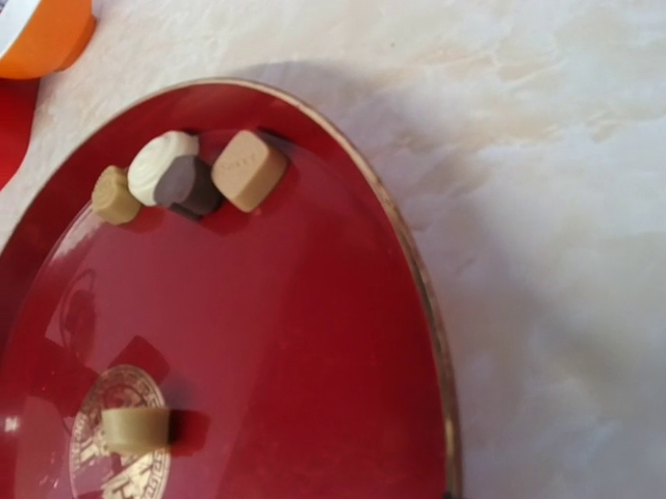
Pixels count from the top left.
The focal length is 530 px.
> Report the depth value at the surface at (575, 473). Answer in a sentence.
The surface at (575, 473) sits about 10.9 centimeters away.
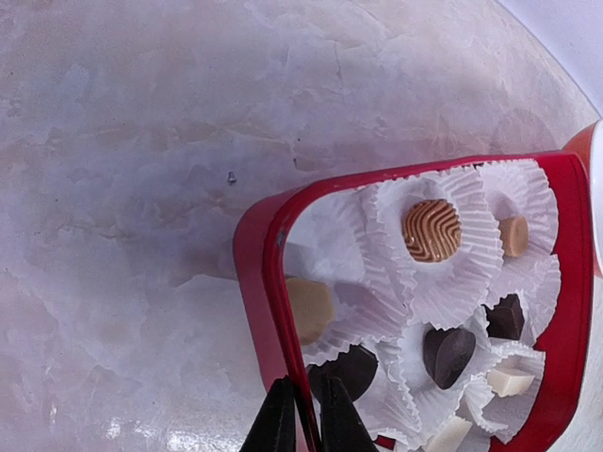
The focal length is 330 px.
> Report the depth value at the surface at (252, 74). Answer in a sentence.
The surface at (252, 74) sits about 13.5 centimeters away.
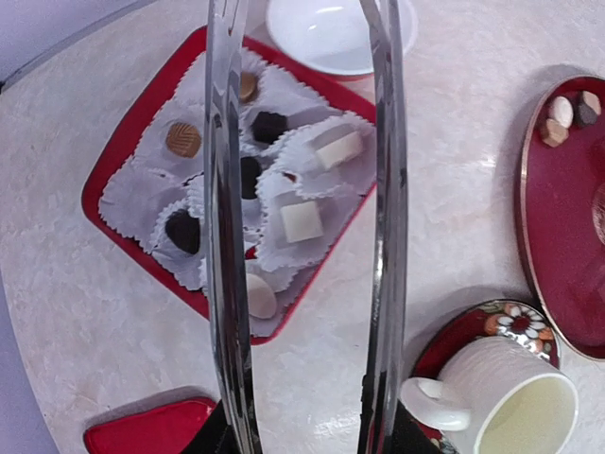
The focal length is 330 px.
> Report the depth value at the surface at (56, 106). Answer in a sentence.
The surface at (56, 106) sits about 28.8 centimeters away.
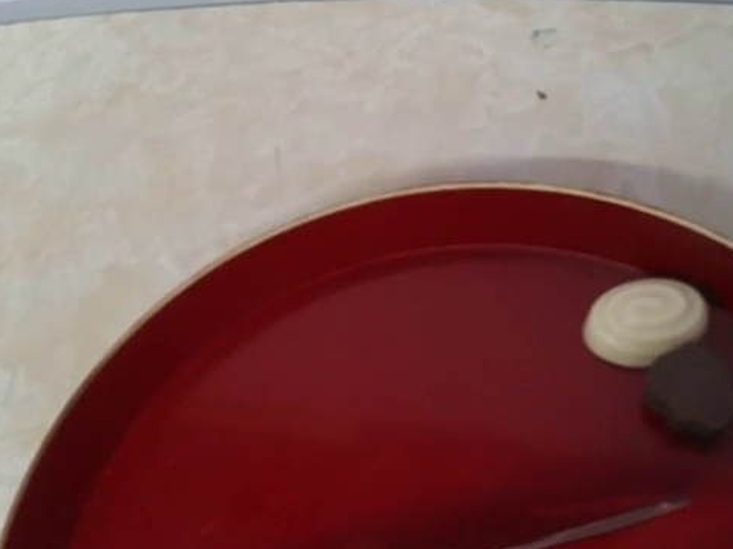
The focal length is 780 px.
> Report the depth value at the surface at (147, 120). Answer in a sentence.
The surface at (147, 120) sits about 34.8 centimeters away.
